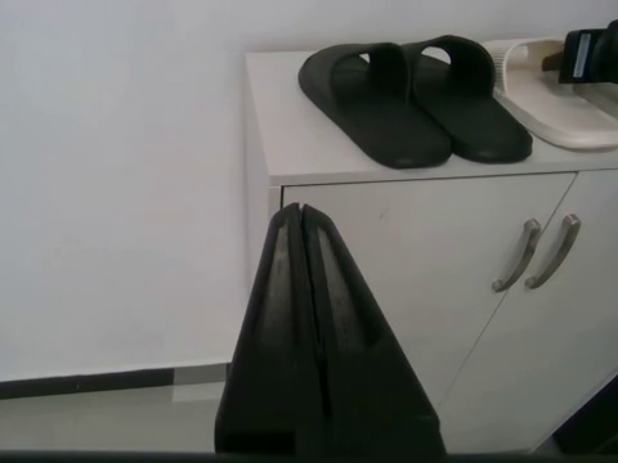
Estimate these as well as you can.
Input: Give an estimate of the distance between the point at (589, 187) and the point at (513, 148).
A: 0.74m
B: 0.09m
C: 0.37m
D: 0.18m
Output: B
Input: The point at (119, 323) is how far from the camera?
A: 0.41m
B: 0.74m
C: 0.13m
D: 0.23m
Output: B
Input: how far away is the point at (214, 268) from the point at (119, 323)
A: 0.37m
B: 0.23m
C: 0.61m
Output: B
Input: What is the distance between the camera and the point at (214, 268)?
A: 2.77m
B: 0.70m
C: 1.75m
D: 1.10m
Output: B
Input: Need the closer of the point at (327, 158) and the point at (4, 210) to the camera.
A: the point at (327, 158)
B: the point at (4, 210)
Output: A
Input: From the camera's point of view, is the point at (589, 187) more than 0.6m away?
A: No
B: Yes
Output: A
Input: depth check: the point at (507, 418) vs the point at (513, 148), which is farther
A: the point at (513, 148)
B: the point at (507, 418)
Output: B
